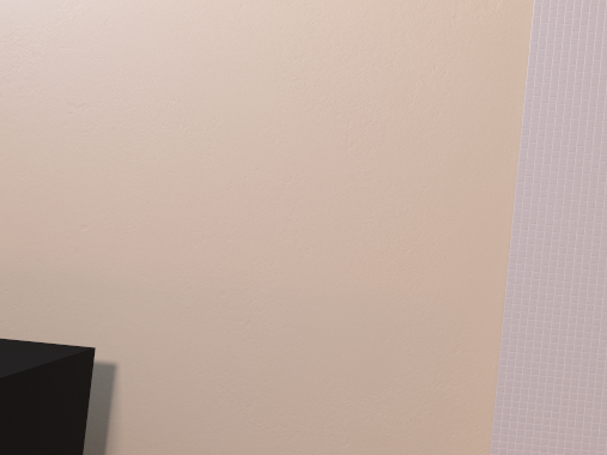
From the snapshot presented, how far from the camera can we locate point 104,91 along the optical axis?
288cm

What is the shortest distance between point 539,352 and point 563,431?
213mm

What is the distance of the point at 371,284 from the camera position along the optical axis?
283 cm

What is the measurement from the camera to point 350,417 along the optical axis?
9.27 feet

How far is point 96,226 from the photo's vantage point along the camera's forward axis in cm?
285

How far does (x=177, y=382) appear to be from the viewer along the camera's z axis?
2.83m

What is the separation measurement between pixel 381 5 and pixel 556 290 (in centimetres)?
89

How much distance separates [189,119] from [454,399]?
1.03 metres

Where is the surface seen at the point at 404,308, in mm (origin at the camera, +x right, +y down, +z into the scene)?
(264, 214, 2830)

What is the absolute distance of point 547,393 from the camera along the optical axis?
2.81 meters

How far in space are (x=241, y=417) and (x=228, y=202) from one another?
1.89ft

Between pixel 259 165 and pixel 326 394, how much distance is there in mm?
636

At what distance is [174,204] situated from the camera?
2.85m

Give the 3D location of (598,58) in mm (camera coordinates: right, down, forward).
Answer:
(774, -447, 2859)

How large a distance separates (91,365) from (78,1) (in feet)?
3.42

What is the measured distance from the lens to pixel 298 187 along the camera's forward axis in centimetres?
285

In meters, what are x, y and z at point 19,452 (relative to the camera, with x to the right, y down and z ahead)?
(-0.53, 0.42, 1.95)

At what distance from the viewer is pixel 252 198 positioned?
285 centimetres
